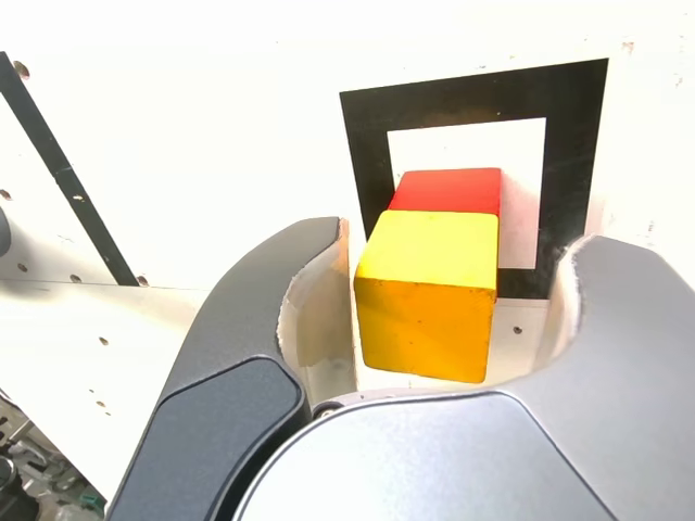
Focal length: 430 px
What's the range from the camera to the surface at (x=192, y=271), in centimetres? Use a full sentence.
The surface at (x=192, y=271) is at a depth of 26.7 centimetres.
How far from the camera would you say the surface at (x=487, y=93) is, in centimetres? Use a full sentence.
The distance from the camera to the surface at (x=487, y=93) is 15.9 centimetres.
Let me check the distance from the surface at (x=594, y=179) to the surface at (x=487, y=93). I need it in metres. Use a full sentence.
Between the surface at (x=594, y=179) and the surface at (x=487, y=93), the distance is 0.055 metres.
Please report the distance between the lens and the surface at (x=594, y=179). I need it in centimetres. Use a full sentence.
The camera is separated from the surface at (x=594, y=179) by 16.6 centimetres.
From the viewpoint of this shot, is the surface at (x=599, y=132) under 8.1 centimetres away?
no
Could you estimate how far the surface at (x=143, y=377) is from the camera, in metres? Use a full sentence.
The surface at (x=143, y=377) appears at a camera distance of 0.366 metres.
